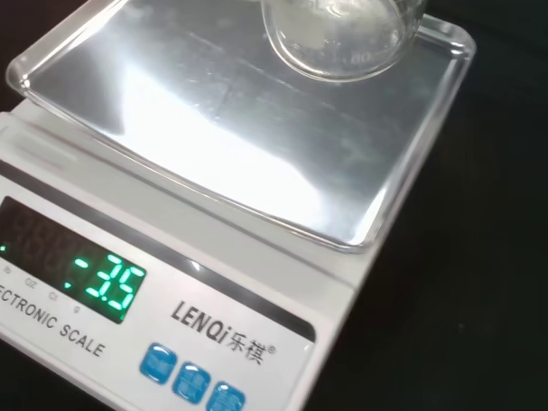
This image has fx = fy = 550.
How far apart are the point at (417, 309) and the point at (123, 64) in real space, point to point?
~19.4 cm
How far is the point at (339, 270) from where the picture was taken?
It's roughly 23.4 cm from the lens.
When you look at this photo, can you tell me which of the two, the point at (536, 135) or the point at (16, 258), is positioned farther away from the camera that took it?
the point at (536, 135)
In this picture, how far from the camera is the point at (123, 64)?
Roughly 26.9 cm from the viewpoint.
Estimate the camera's range to the point at (199, 308).
Approximately 23.1 cm.
